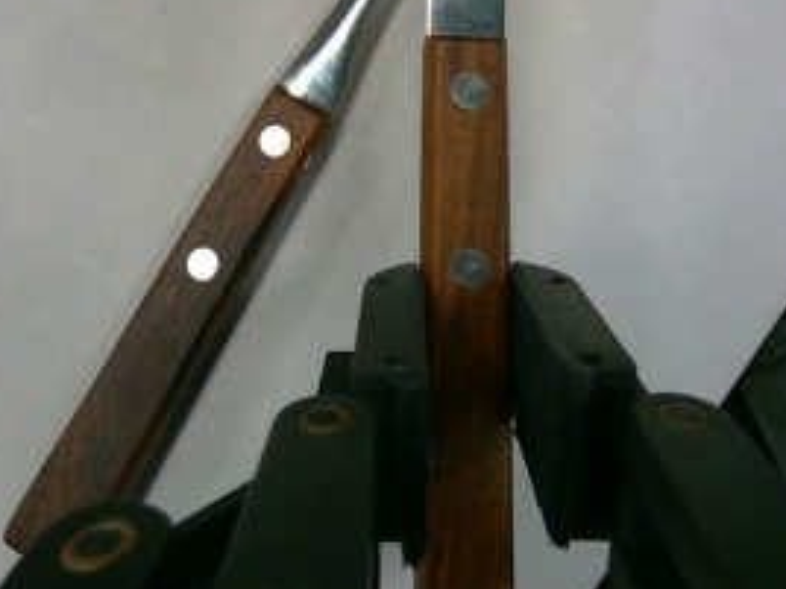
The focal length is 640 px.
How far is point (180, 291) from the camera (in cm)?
12.1
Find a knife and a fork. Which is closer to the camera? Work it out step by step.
Knife: at (461, 215), depth ≈ 9.0 cm
Fork: at (218, 256), depth ≈ 12.1 cm
Comparison: 9.0 < 12.1
Closer: knife
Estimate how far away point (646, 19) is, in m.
0.139
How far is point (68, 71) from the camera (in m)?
0.126
